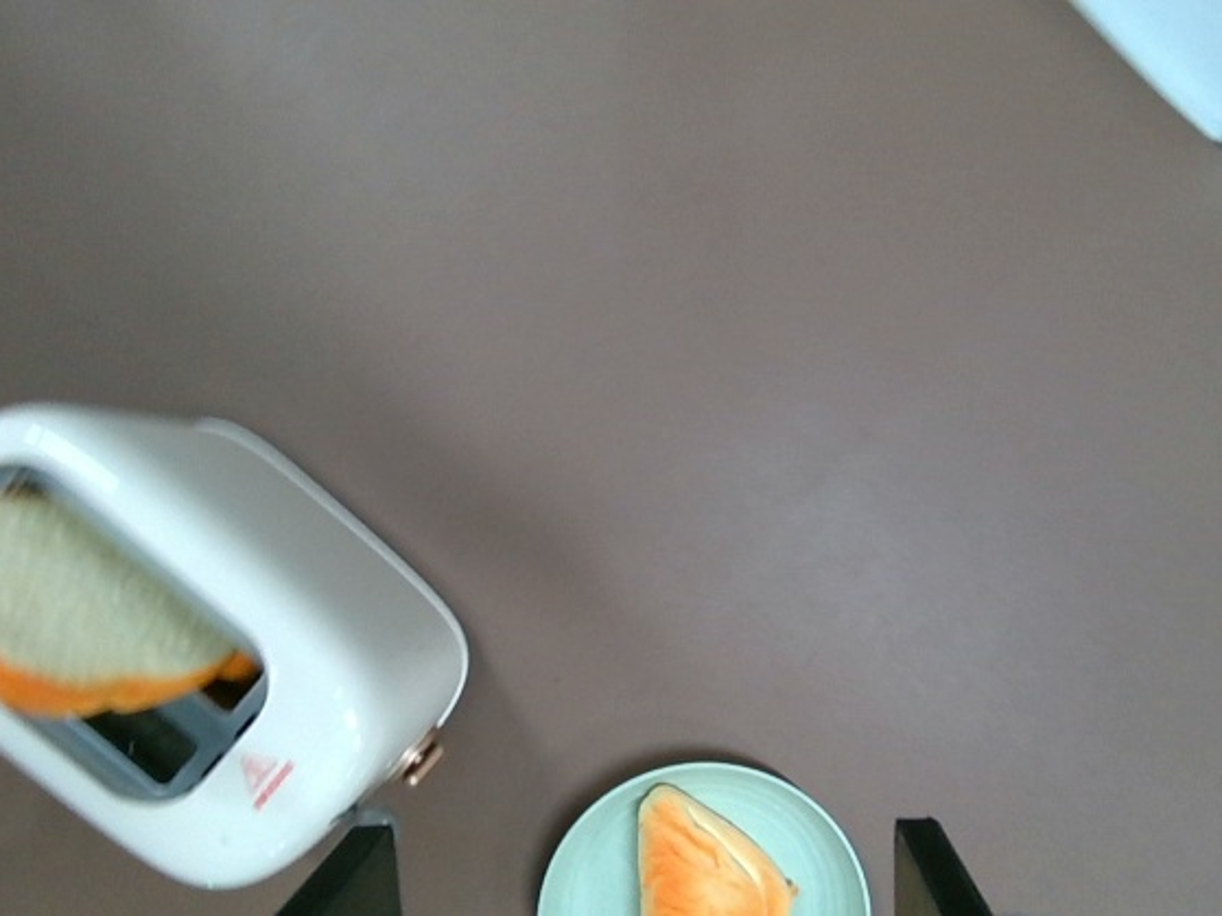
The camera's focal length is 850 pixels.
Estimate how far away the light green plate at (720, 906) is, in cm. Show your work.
True size ≈ 20.5 cm
Edges: (538, 906), (868, 906)
Apparent size = 868 - 538 = 330 px
Distance = focal length · true size / apparent size = 850 · 20.5 / 330 = 52.8 cm
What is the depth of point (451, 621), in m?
0.513
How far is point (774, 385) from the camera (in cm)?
52.6
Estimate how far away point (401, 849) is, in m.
0.526
